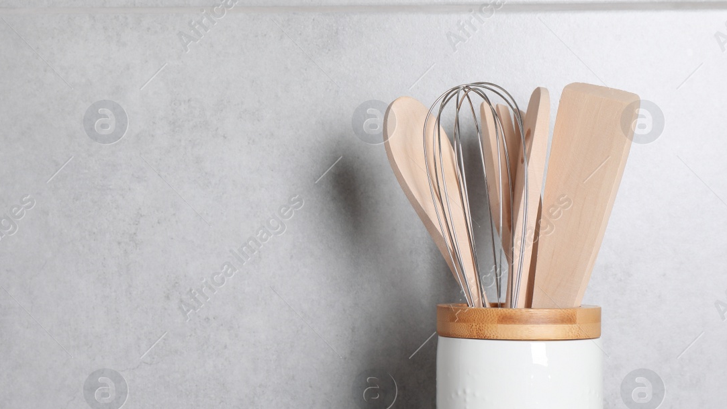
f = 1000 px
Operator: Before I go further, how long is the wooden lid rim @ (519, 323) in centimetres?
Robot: 10
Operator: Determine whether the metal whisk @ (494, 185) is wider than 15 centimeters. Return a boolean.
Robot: False
